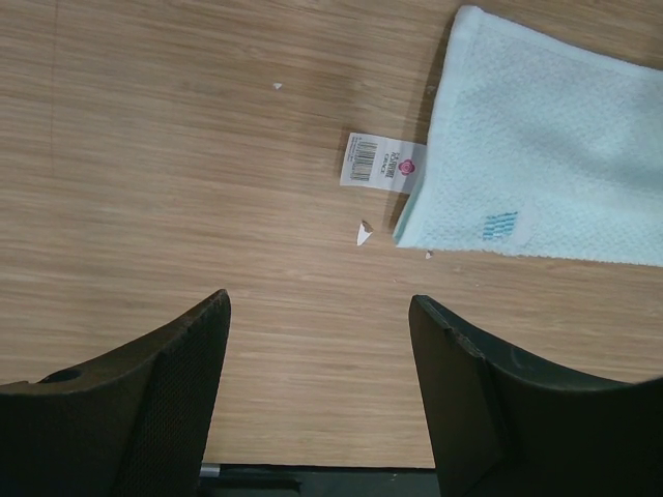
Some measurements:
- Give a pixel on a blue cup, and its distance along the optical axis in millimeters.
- Not visible.
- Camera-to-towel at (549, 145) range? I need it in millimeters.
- 235 mm.
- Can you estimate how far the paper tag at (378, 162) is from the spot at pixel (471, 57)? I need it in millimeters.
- 71 mm.
